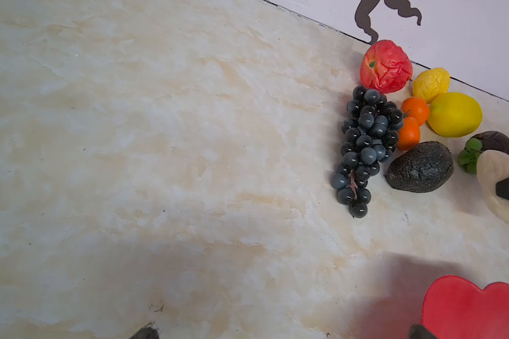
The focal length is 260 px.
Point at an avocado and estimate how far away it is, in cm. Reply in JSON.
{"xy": [421, 169], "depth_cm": 30.6}
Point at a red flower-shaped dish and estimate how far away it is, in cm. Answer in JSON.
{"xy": [493, 325], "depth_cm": 25.6}
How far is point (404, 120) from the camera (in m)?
0.36
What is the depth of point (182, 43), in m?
0.33
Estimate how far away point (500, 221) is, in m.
0.38
